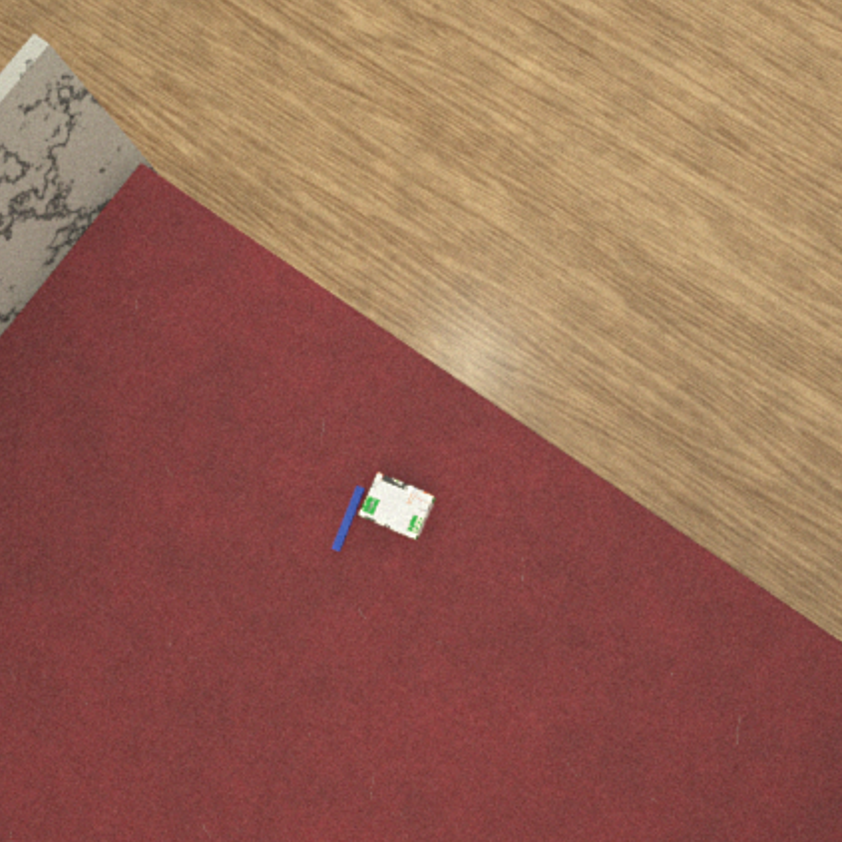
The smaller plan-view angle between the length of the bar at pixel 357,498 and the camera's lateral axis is 69°.
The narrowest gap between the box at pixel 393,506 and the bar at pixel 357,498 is 9 mm.
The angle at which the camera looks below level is 75°.
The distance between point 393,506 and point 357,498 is 46 mm.
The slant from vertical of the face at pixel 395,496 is 90°.
